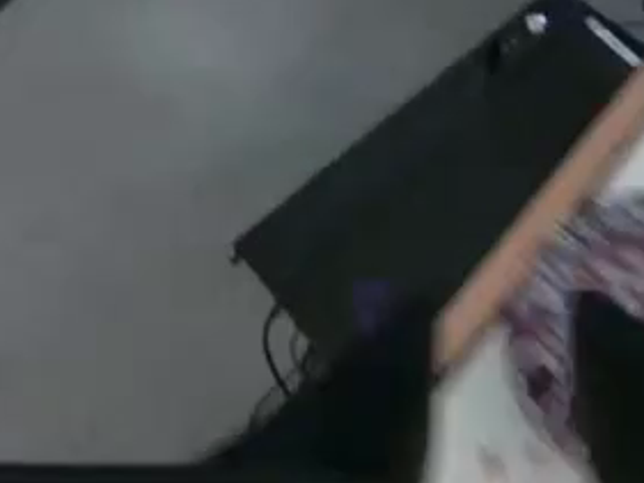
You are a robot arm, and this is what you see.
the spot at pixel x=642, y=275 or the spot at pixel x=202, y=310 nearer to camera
That would be the spot at pixel x=642, y=275.

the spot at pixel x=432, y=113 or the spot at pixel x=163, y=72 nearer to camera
That would be the spot at pixel x=432, y=113.

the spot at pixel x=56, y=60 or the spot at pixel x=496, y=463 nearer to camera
That would be the spot at pixel x=496, y=463.

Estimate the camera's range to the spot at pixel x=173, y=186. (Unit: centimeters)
It's 133 cm away.

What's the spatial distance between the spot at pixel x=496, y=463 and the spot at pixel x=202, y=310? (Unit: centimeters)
They're about 110 cm apart.

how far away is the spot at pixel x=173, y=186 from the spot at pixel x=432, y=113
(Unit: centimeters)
I'd say 67 cm.

